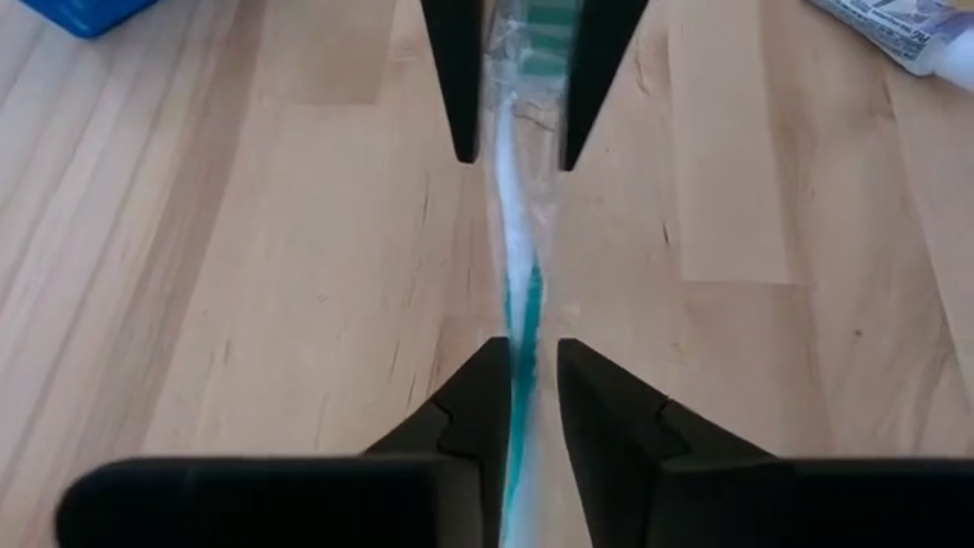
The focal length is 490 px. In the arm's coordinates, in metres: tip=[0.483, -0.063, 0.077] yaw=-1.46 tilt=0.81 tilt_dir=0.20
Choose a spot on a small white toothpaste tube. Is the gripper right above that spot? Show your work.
Small white toothpaste tube: at (921, 29)
Where the gripper would land: (539, 425)
Offset right in the image ≈ 0.166 m
Offset up in the image ≈ 0.154 m
Image right, in the arm's axes = (cos(yaw), sin(yaw)) = (cos(-1.46), sin(-1.46)) = (0.111, -0.994)
Image up, in the arm's axes = (-sin(yaw), cos(yaw)) = (0.994, 0.111)
Move = offset right · image right + offset up · image up = 0.166 · (0.111, -0.994) + 0.154 · (0.994, 0.111) = (0.172, -0.148) m
Target = tip + move = (0.483, -0.063) + (0.172, -0.148) = (0.655, -0.211) m
Distance to move = √(0.172² + (-0.148)²) = 0.227 m
Lined up (within 0.02 m)? 0.227 ≥ 0.02, so no
